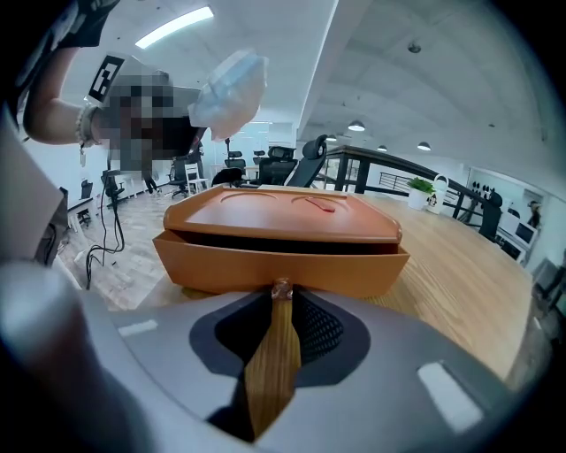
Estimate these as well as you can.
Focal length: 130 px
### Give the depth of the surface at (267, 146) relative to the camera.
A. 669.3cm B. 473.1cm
B. 473.1cm

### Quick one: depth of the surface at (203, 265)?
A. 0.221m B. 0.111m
B. 0.111m

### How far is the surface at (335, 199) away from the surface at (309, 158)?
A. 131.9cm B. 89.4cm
B. 89.4cm

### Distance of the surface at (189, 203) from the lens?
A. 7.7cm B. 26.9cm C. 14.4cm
C. 14.4cm

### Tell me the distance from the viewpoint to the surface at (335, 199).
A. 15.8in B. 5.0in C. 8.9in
C. 8.9in

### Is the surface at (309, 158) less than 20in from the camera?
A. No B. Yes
A. No

